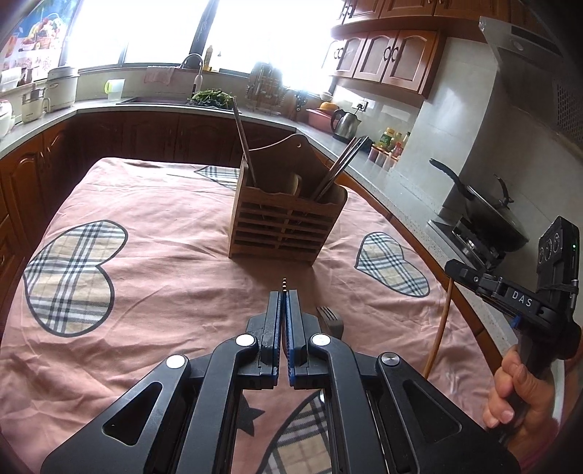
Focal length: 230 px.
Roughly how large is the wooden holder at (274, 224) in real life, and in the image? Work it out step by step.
Physical size ≈ 18.7 cm
Edges: (284, 259), (294, 135)
Apparent size = √((294 − 284)² + (259 − 135)²) = 124 px
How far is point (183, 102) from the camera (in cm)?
119.8
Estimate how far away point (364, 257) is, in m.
0.434
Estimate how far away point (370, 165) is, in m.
1.017
